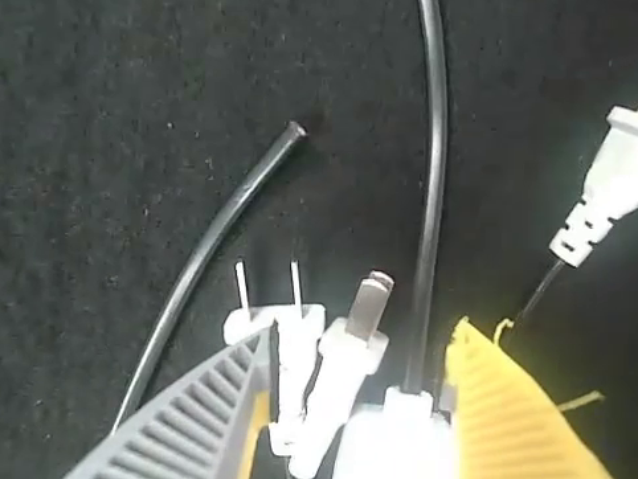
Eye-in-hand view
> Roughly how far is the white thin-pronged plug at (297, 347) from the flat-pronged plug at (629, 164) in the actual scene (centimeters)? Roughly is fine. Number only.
9
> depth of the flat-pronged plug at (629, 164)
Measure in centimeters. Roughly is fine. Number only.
14
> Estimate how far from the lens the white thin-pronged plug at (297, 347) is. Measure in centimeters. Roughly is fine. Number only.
14
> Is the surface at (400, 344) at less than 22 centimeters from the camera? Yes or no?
Yes.
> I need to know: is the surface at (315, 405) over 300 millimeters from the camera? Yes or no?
No.
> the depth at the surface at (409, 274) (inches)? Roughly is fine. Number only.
6
